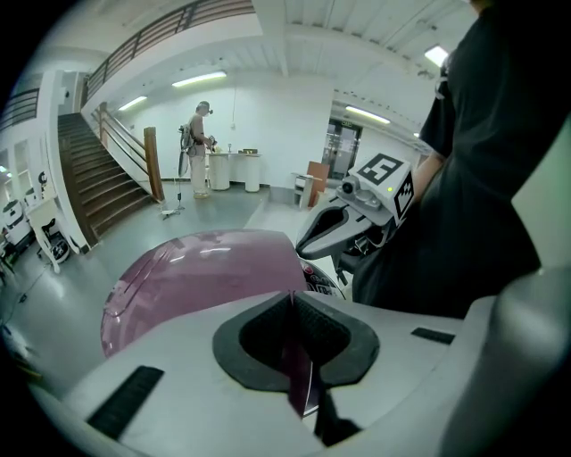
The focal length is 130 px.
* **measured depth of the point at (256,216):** 200 centimetres
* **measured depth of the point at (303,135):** 242 centimetres
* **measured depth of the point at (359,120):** 343 centimetres
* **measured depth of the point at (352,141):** 422 centimetres
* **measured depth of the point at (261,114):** 221 centimetres
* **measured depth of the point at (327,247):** 17 centimetres
